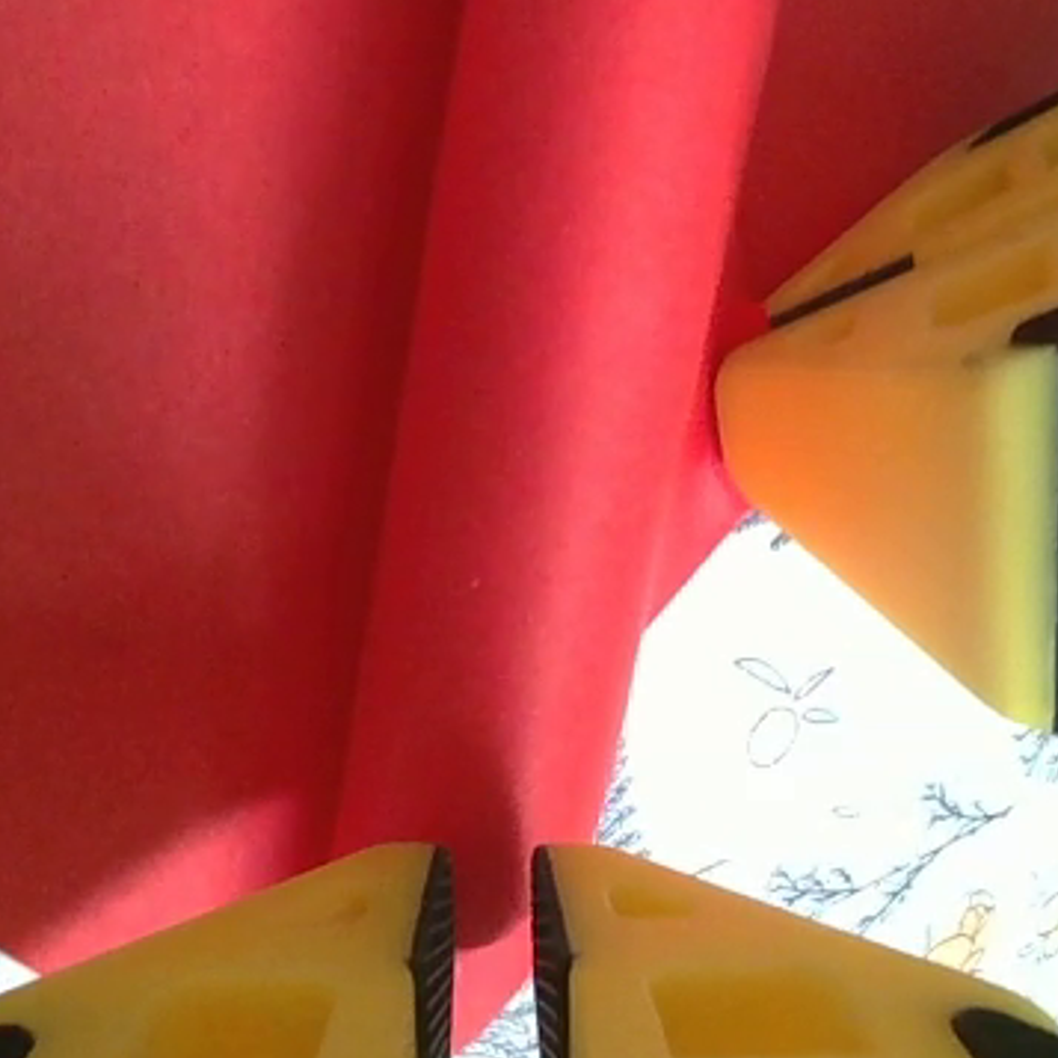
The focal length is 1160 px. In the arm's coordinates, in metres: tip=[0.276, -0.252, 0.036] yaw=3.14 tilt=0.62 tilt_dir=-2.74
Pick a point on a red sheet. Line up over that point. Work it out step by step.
Red sheet: pixel (128, 312)
Going straight down, the gripper lands at: (445, 850)
Gap right in the picture ~ -0.020 m
Gap up in the picture ~ 0.047 m
Picture right, in the arm's axes = (cos(yaw), sin(yaw)) = (cos(3.14), sin(3.14)) = (-1.000, 0.002)
Picture up, in the arm's axes = (-sin(yaw), cos(yaw)) = (-0.002, -1.000)
Move = gap right * picture right + gap up * picture up = -0.020 * (-1.000, 0.002) + 0.047 * (-0.002, -1.000) = (0.020, -0.047) m
Goal = tip + move = (0.276, -0.252) + (0.020, -0.047) = (0.296, -0.299) m
Distance to move = sqrt(0.020**2 + (-0.047)**2) = 0.051 m
Lined up before the move (within 0.02 m)? 0.051 >= 0.02, so no
